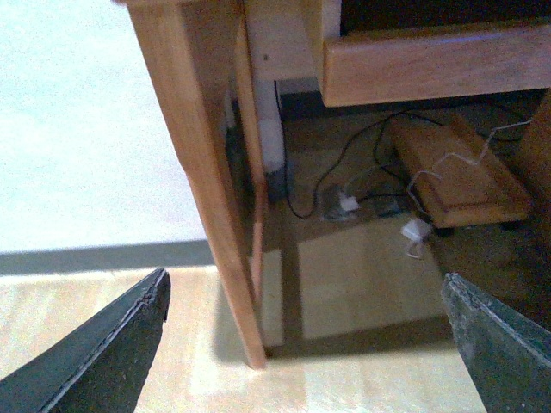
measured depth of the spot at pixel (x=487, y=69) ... 248 mm.
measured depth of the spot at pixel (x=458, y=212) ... 857 mm.
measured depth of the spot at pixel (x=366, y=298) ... 821 mm.
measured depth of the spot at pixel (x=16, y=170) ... 675 mm.
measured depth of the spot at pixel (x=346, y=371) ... 702 mm.
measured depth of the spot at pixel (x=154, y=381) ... 721 mm.
